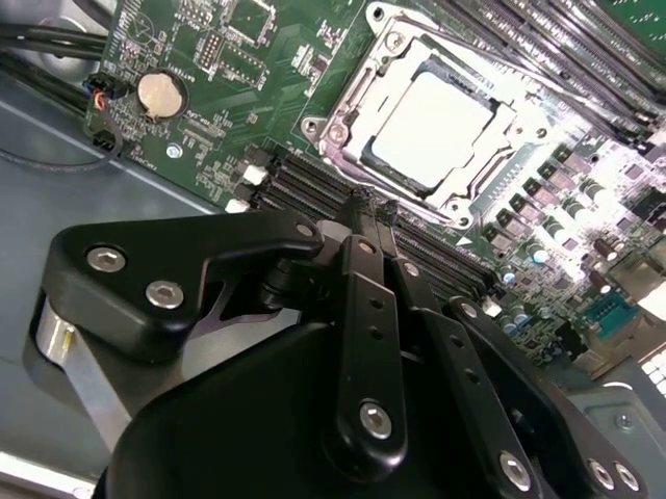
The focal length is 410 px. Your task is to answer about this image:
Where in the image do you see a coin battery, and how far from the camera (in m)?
(160,94), 0.186 m

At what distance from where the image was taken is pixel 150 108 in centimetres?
19.0

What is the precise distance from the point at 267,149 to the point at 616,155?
0.556ft

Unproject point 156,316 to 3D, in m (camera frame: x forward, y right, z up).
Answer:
(0.067, -0.029, -0.011)

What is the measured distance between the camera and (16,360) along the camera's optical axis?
0.353 ft

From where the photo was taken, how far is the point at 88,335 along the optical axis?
7.0 cm

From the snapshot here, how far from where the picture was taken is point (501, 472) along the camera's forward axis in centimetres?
6.2

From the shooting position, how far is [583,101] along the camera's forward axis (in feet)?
0.604

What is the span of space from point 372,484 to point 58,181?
0.177 meters

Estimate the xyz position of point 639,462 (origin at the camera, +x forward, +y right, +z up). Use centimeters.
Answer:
(18.2, 13.7, -9.6)

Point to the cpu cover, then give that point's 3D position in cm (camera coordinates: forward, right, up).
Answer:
(513, 124), at (18.7, 8.3, 5.6)

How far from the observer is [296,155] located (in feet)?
0.667

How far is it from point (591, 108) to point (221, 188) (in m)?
0.181

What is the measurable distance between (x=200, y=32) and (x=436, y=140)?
11.5cm

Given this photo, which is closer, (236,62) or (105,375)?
(105,375)

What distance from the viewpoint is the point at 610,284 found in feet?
0.769

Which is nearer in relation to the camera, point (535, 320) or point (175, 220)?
point (175, 220)

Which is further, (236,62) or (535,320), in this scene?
(535,320)

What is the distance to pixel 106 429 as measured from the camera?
67 millimetres
